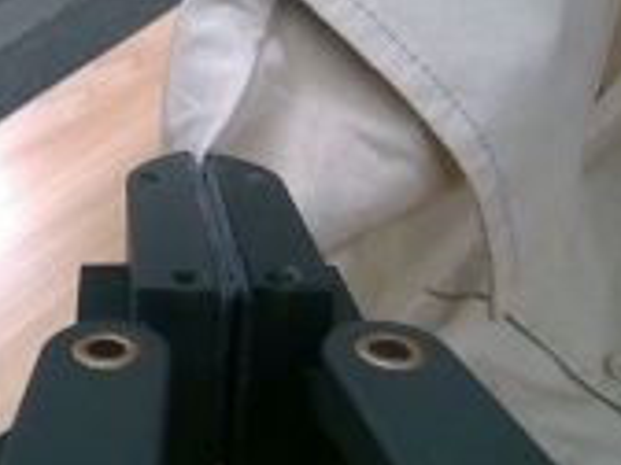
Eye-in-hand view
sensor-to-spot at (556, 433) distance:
10.4 in
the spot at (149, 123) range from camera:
15.1 in
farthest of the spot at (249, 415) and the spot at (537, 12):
the spot at (537, 12)
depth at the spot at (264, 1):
5.6 in
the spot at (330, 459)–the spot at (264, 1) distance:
3.5 in
